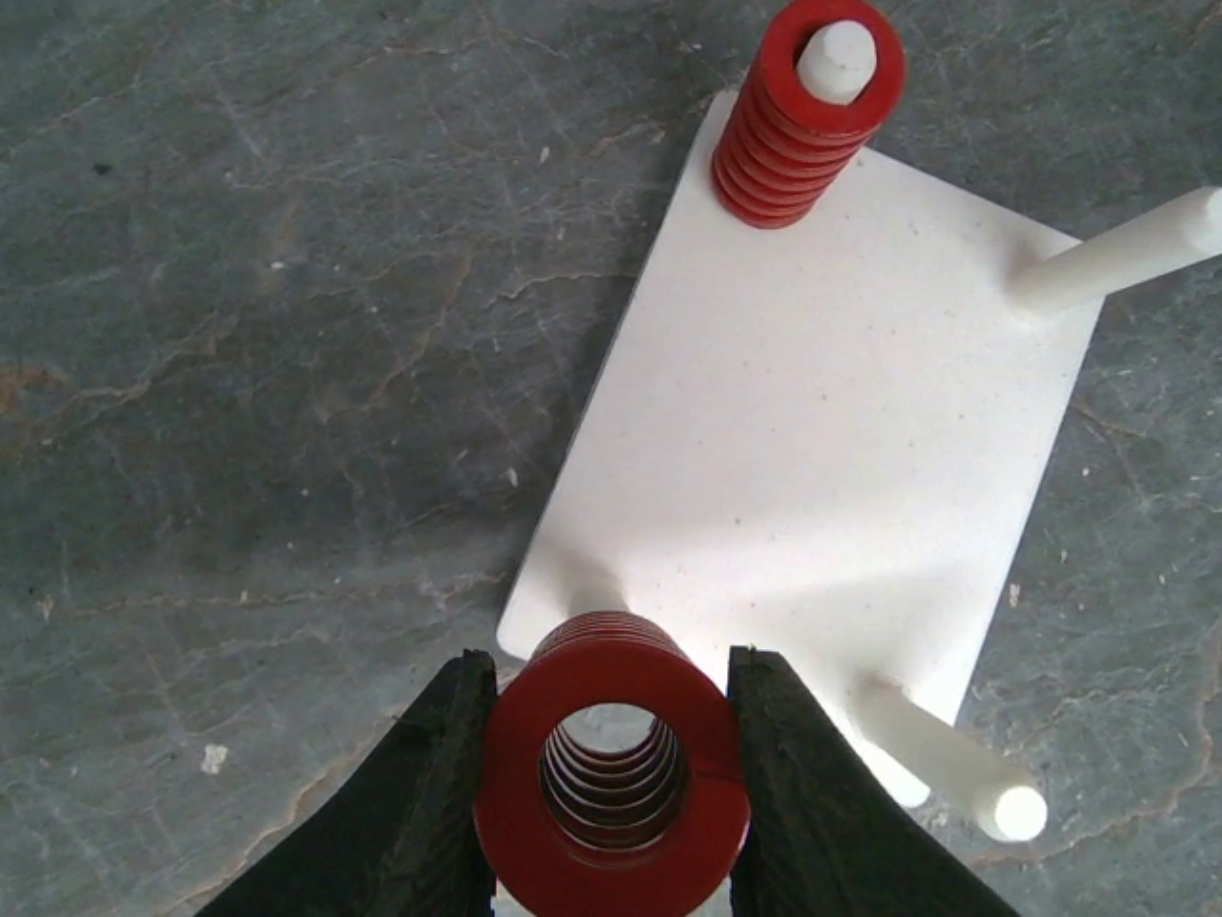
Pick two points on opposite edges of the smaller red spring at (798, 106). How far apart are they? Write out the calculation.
Actual span ≈ 2.7 cm
Edges: (751, 69), (854, 151)
Span in the image = √((854 - 751)² + (151 - 69)²) = 132 px
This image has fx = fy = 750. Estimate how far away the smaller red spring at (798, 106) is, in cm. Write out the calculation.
Distance = focal length · actual span / span in the image = 750 · 2.7 / 132 = 15.3 cm
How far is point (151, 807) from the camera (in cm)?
19.5
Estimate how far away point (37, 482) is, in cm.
19.8
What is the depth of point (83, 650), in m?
0.196
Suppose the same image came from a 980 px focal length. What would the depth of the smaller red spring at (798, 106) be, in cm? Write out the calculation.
Distance = focal length · actual span / span in the image = 980 · 2.7 / 132 = 20.0 cm
